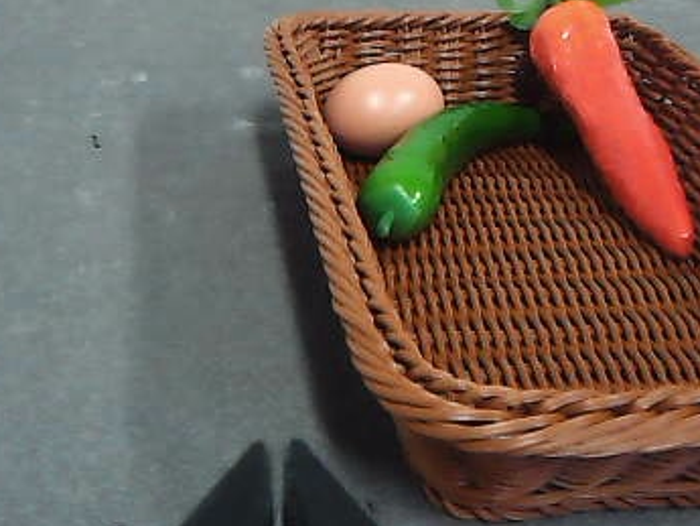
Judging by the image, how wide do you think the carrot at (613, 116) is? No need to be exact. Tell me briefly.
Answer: About 29 mm, judging by the image.
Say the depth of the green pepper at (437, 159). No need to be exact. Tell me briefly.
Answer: It's about 383 mm away.
